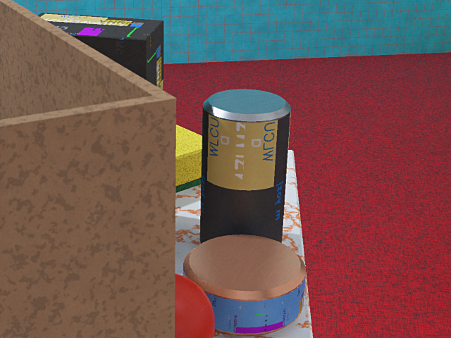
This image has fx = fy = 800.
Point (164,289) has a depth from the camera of 317 mm.
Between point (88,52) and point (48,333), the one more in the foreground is point (48,333).
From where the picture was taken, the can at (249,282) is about 523 mm away.
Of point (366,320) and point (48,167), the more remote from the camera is point (366,320).
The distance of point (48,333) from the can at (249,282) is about 243 mm.
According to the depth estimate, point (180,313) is 458 mm from the camera.
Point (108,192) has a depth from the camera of 286 mm.
